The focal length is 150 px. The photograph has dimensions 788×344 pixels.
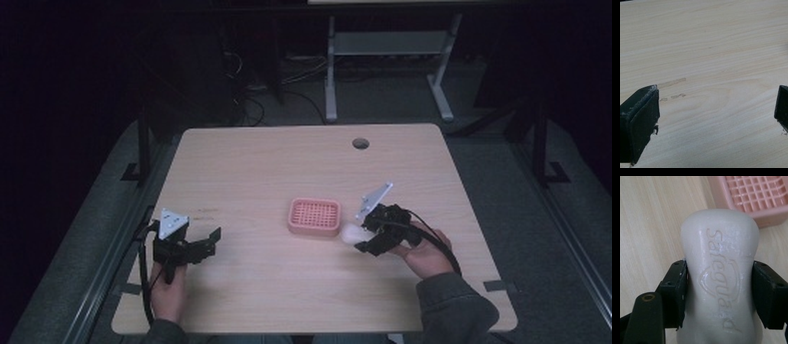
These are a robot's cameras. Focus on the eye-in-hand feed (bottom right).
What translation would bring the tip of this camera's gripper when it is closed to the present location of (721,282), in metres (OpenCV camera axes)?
(0.000, 0.004, -0.043)

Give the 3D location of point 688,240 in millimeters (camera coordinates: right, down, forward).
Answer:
(-8, -10, 76)

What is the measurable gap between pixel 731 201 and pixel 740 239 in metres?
0.09

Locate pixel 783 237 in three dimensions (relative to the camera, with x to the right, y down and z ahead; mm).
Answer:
(95, -26, 182)

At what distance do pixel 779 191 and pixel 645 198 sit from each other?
0.16 m

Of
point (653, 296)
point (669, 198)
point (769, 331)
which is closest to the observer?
point (653, 296)

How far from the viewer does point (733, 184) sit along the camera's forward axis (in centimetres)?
17.8

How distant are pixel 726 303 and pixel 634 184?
186 millimetres

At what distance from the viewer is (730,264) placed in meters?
0.07

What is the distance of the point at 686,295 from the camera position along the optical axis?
0.08 meters

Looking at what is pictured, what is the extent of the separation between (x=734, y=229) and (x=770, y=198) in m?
0.13

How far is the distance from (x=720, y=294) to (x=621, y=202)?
0.17 m

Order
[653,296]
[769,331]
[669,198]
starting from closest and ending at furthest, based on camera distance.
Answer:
[653,296] → [769,331] → [669,198]

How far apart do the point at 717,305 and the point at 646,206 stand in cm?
15.7

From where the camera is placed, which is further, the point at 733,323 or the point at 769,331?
the point at 769,331

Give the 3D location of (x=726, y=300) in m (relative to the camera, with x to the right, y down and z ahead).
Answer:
(0.010, 0.018, 0.068)

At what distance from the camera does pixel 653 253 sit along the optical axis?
0.17m

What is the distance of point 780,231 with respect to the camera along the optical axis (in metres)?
0.18

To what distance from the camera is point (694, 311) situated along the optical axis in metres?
0.07

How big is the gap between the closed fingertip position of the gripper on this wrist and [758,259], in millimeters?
84

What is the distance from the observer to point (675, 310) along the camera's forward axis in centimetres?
6.7

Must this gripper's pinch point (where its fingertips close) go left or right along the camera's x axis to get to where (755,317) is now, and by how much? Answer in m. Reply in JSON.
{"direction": "right", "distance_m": 0.017}

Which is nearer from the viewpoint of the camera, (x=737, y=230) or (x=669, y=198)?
(x=737, y=230)

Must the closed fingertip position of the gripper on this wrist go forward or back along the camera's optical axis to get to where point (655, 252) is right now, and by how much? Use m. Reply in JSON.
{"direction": "forward", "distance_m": 0.056}

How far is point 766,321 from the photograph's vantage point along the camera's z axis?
0.07 metres

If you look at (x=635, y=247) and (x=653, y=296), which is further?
(x=635, y=247)

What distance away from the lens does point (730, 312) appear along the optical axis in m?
0.07
